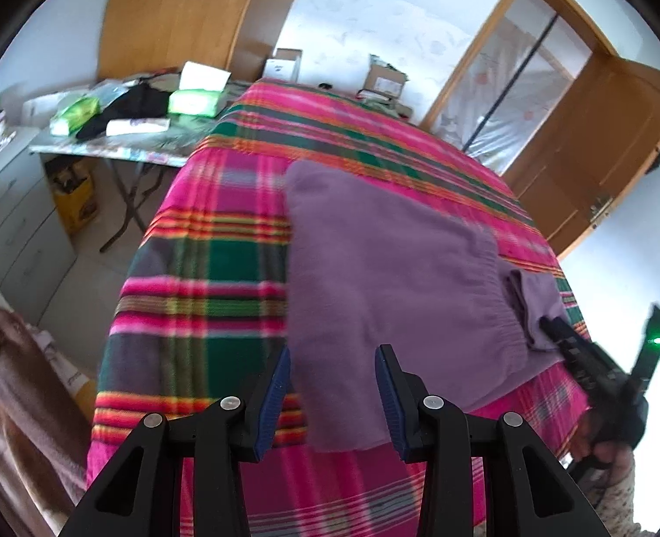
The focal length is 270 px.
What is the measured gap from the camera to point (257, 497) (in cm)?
10.1

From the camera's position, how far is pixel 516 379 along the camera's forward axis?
198mm

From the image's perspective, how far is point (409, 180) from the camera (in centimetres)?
36.9

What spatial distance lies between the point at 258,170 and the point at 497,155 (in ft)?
6.72

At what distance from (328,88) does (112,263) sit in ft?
4.41

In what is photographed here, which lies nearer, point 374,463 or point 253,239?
point 374,463

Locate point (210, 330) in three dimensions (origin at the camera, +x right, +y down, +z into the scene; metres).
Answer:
(-0.073, 0.037, 0.150)

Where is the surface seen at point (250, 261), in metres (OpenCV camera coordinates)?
(-0.057, -0.005, 0.191)

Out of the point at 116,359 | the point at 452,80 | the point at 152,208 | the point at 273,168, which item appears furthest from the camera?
the point at 452,80

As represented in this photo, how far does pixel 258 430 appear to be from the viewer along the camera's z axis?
6.6cm

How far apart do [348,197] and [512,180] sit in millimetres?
1939

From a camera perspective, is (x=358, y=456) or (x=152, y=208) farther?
(x=152, y=208)

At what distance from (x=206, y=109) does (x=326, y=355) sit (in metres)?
0.65

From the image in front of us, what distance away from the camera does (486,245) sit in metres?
0.25

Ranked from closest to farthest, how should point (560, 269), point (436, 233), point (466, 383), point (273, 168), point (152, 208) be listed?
point (466, 383) < point (436, 233) < point (273, 168) < point (560, 269) < point (152, 208)

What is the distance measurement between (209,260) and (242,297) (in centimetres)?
3.8

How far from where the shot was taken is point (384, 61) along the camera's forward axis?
1.12m

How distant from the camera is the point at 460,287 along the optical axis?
0.701 ft

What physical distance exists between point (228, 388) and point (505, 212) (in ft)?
1.97

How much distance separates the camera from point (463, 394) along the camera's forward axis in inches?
6.17

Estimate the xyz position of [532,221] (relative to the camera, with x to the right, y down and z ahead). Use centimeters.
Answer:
(55.1, -13.6, 58.2)

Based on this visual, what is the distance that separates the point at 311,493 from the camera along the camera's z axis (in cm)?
11.1

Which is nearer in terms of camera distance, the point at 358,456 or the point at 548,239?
the point at 358,456
